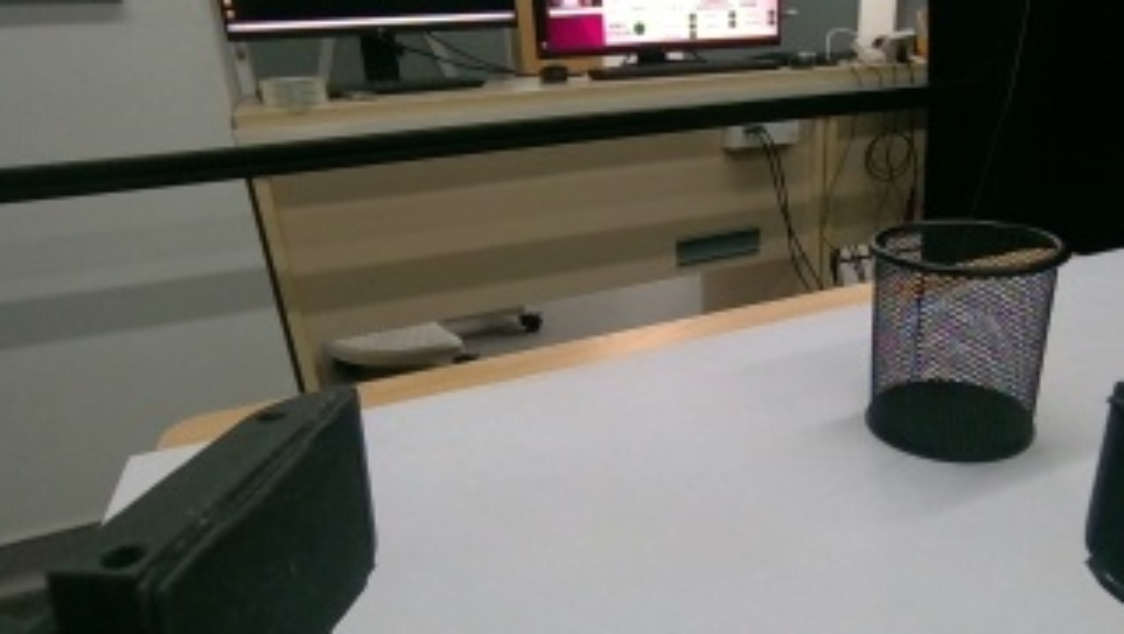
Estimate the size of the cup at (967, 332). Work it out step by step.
Physical size ≈ 12.4 cm
Opposite edges: (962, 461), (972, 223)
Size in pixels = √((972 − 962)² + (461 − 223)²) = 238 px
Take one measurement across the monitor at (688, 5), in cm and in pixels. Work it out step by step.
Physical size ≈ 59.7 cm
Opposite edges: (533, 5), (779, 5)
Size in pixels = 779 − 533 = 246 px
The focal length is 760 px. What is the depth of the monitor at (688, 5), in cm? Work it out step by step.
Depth = focal length × physical size ÷ size in pixels = 760 × 59.7 ÷ 246 = 184.4 cm
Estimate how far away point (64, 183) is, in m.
0.93
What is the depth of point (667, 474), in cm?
36.6
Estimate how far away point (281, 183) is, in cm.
130.7
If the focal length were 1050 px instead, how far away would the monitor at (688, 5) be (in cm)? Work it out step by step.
Depth = focal length × physical size ÷ size in pixels = 1050 × 59.7 ÷ 246 = 254.8 cm
